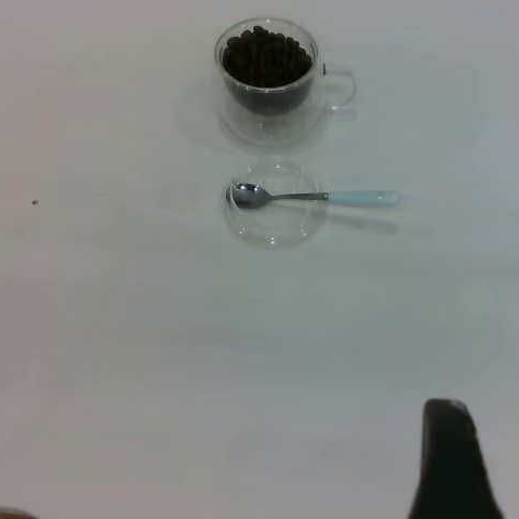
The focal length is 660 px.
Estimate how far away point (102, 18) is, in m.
0.66
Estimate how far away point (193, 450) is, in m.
0.45
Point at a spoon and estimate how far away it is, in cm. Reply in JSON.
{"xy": [249, 195], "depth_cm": 55.3}
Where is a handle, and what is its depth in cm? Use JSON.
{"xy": [375, 199], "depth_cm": 56.4}
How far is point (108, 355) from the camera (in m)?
0.48
